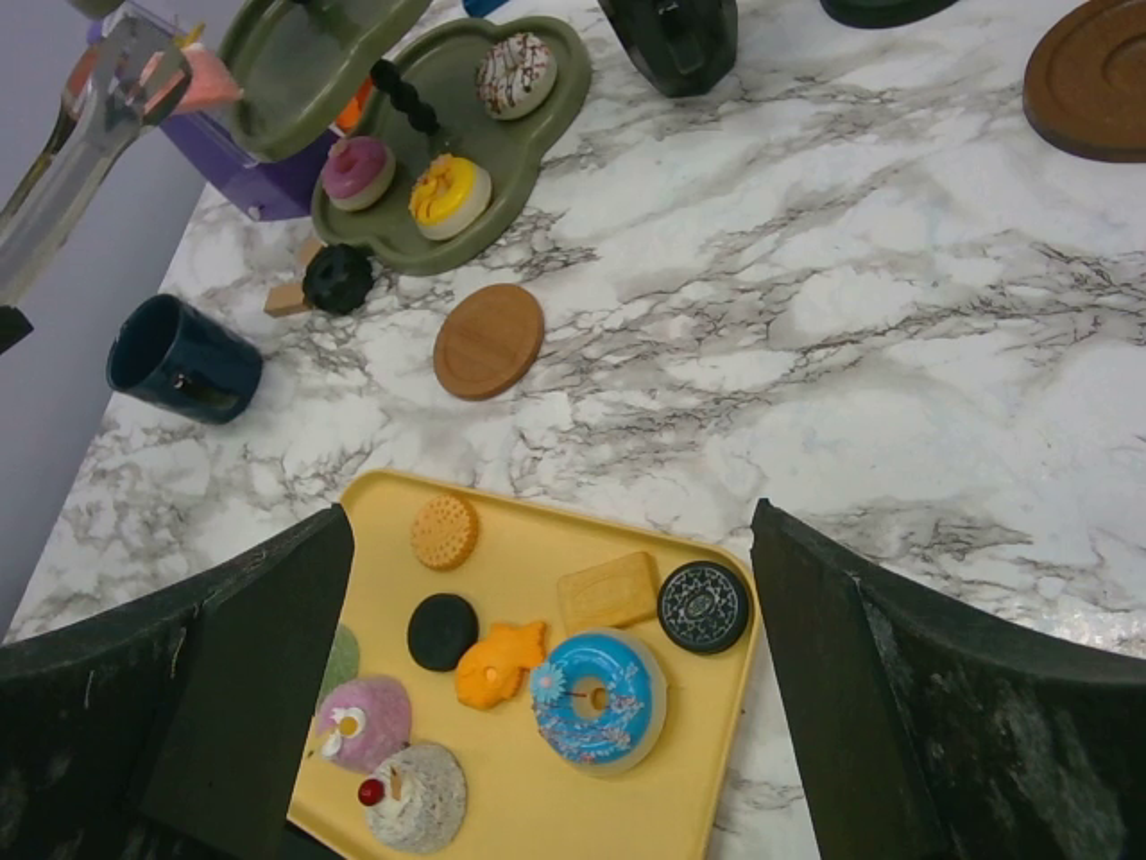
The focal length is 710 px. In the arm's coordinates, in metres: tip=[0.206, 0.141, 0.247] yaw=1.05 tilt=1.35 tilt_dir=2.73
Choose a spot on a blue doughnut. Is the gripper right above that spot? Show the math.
Blue doughnut: at (586, 733)
Going straight down, the gripper lands at: (787, 663)
Gap right in the picture ≈ -0.092 m
Gap up in the picture ≈ -0.029 m
Picture right, in the arm's axes = (cos(yaw), sin(yaw)) = (cos(1.05), sin(1.05)) = (0.498, 0.867)
Picture up, in the arm's axes = (-sin(yaw), cos(yaw)) = (-0.867, 0.498)
Move = gap right * picture right + gap up * picture up = -0.092 * (0.498, 0.867) + (-0.029) * (-0.867, 0.498) = (-0.021, -0.094) m
Goal = tip + move = (0.206, 0.141) + (-0.021, -0.094) = (0.185, 0.047) m
Distance to move = sqrt((-0.021)^2 + (-0.094)^2) = 0.096 m
Lined up (within 0.02 m)? 0.096 >= 0.02, so no
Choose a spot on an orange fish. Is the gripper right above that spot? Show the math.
Orange fish: at (491, 670)
Going straight down, the gripper lands at: (787, 663)
Gap right in the picture ≈ -0.158 m
Gap up in the picture ≈ 0.006 m
Picture right, in the arm's axes = (cos(yaw), sin(yaw)) = (cos(1.05), sin(1.05)) = (0.498, 0.867)
Picture up, in the arm's axes = (-sin(yaw), cos(yaw)) = (-0.867, 0.498)
Move = gap right * picture right + gap up * picture up = -0.158 * (0.498, 0.867) + 0.006 * (-0.867, 0.498) = (-0.084, -0.134) m
Goal = tip + move = (0.206, 0.141) + (-0.084, -0.134) = (0.122, 0.007) m
Distance to move = sqrt((-0.084)^2 + (-0.134)^2) = 0.158 m
Lined up (within 0.02 m)? 0.158 >= 0.02, so no
